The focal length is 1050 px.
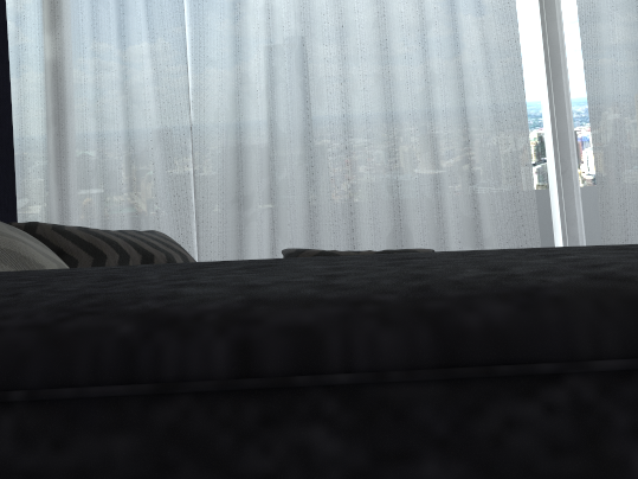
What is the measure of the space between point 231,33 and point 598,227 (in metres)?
1.40

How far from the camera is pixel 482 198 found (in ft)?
11.3

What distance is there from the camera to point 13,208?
3420mm

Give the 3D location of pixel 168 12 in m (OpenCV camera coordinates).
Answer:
(-0.51, -0.78, 3.52)

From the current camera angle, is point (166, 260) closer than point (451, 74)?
Yes

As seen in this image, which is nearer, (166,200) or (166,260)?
(166,260)

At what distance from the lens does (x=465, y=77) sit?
3.45 metres

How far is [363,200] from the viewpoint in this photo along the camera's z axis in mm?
3481

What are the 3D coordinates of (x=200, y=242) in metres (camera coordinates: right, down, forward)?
(-0.39, 0.01, 3.45)

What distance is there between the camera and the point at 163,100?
3.48 metres

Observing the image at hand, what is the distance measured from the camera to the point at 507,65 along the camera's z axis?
11.4ft

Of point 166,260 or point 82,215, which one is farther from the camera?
point 82,215

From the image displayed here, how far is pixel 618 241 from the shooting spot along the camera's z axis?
3411 millimetres

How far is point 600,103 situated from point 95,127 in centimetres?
166

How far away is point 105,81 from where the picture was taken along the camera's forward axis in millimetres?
3504

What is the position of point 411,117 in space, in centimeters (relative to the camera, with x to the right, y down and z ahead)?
(31, -41, 351)

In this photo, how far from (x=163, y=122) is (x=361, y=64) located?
70cm

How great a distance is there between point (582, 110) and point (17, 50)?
1952 millimetres

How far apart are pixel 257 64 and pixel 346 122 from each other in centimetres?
37

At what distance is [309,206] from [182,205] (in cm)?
42

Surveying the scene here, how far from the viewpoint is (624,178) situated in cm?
343
